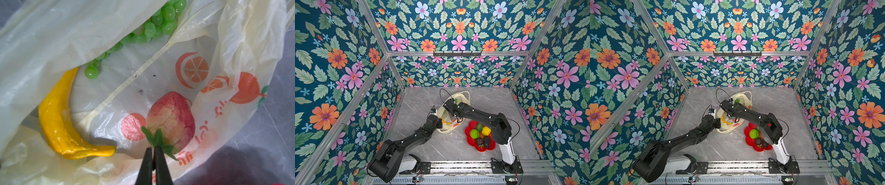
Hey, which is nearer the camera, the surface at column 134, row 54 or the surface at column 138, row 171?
the surface at column 138, row 171
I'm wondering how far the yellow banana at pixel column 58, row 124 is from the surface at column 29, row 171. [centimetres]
roughly 4.7 cm
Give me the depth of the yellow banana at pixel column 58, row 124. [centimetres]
roughly 15.0 cm
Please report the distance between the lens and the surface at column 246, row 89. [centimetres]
roughly 14.4 cm
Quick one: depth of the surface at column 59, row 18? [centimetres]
roughly 7.6 cm
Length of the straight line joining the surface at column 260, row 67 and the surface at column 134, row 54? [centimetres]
roughly 18.1 cm
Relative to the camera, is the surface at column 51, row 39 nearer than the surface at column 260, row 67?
yes
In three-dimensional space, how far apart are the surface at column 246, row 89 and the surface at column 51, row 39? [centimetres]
roughly 21.0 cm
